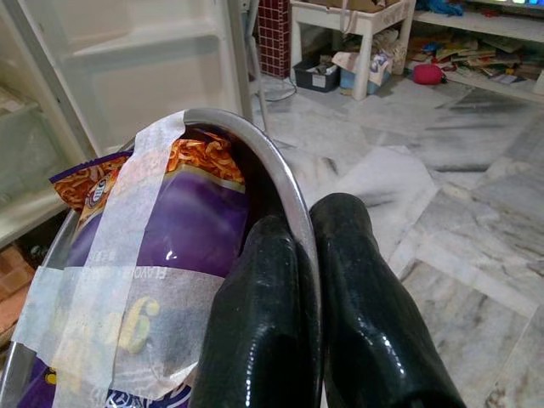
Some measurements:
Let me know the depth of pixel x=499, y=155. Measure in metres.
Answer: 1.275
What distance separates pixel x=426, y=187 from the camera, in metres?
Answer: 1.173
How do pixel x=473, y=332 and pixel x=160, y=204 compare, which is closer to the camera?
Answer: pixel x=160, y=204
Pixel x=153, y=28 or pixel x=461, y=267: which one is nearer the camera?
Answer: pixel x=153, y=28
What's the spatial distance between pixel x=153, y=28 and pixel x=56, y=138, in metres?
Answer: 0.413
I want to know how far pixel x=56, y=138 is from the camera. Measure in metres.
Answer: 0.882
